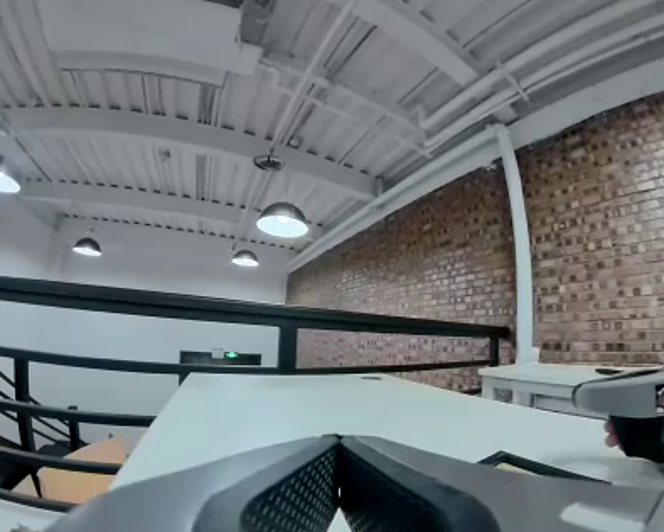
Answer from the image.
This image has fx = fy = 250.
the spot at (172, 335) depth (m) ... 4.82
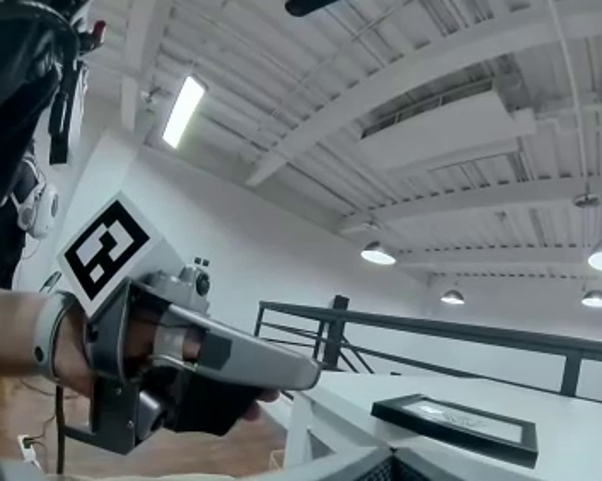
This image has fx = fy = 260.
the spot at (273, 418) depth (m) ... 1.91
